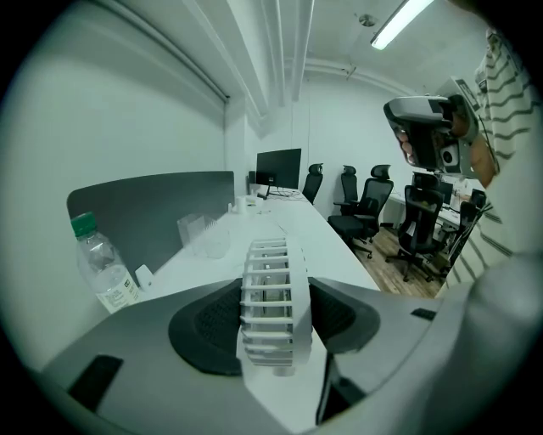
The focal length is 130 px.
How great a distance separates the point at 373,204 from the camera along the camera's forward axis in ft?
4.11

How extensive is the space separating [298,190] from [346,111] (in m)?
1.77

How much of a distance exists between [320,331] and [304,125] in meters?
2.44

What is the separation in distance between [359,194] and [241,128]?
225.8 centimetres

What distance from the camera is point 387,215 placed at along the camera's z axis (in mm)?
2138

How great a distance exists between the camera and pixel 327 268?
320mm

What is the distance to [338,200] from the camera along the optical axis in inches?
86.63

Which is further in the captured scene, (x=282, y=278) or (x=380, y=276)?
(x=380, y=276)

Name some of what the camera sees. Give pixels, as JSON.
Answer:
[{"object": "fan", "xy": [271, 298]}]

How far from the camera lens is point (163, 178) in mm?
273

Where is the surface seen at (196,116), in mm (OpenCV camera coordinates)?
(-516, -662, 655)

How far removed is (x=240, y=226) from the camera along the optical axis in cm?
57.5

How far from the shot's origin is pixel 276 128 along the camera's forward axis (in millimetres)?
1879

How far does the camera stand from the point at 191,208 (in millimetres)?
410

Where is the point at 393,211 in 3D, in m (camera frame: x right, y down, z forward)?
(2.493, -0.094, 2.102)

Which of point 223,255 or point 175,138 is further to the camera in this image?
point 175,138

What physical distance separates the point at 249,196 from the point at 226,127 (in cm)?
72.4

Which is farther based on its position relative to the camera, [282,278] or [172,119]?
[172,119]
